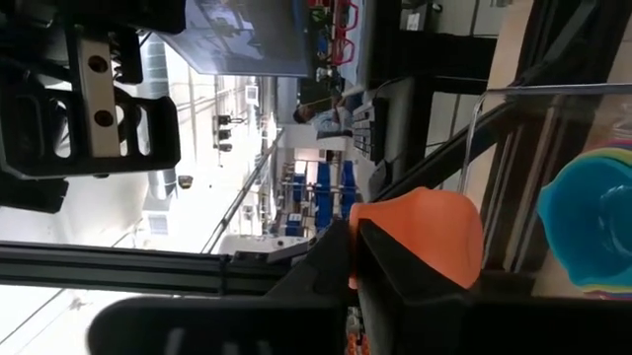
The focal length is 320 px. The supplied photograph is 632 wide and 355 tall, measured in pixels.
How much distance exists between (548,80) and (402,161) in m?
0.379

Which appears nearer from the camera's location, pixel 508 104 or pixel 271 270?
pixel 508 104

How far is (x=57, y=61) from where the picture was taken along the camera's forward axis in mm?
163

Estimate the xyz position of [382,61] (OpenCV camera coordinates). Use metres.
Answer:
(0.120, -0.226, 0.614)

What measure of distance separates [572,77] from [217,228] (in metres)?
3.799

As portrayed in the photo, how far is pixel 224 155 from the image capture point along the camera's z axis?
4.158 m

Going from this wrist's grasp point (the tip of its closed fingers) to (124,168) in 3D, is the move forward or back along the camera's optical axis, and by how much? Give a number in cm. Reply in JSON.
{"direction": "forward", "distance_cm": 2.0}

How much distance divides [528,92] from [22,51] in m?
0.324

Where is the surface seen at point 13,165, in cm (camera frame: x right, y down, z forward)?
(-10.1, -0.5, 10.4)

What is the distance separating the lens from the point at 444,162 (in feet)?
0.901

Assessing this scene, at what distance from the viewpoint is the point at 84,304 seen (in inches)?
103.06

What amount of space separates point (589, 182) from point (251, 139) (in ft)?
13.770

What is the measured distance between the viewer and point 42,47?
0.154 metres

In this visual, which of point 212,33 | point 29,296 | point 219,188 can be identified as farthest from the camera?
point 219,188

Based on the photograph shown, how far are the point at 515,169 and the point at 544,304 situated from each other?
34.5cm

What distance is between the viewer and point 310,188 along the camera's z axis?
4.321 m

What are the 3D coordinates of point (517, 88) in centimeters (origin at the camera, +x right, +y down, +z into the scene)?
(15.5, -7.1, 24.8)

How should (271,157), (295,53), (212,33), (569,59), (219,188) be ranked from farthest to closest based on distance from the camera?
1. (271,157)
2. (219,188)
3. (295,53)
4. (212,33)
5. (569,59)

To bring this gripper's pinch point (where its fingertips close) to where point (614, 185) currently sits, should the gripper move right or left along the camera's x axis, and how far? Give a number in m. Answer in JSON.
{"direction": "right", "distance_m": 0.153}

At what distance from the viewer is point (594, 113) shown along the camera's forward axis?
25.6 cm

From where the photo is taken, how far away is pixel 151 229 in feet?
10.872

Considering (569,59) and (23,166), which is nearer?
(23,166)

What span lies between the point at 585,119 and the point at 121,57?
0.328 m

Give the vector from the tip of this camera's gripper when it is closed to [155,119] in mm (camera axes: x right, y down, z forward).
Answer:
(-88, -47, 41)

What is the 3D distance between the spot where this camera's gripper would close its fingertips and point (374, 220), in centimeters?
1.2

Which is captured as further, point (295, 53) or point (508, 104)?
point (295, 53)

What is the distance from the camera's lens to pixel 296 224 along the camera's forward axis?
4.221m
